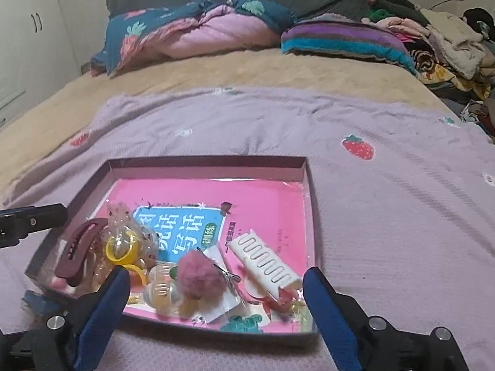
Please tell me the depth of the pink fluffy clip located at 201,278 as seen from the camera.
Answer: 19.7 cm.
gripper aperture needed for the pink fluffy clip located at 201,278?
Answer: 4.3 cm.
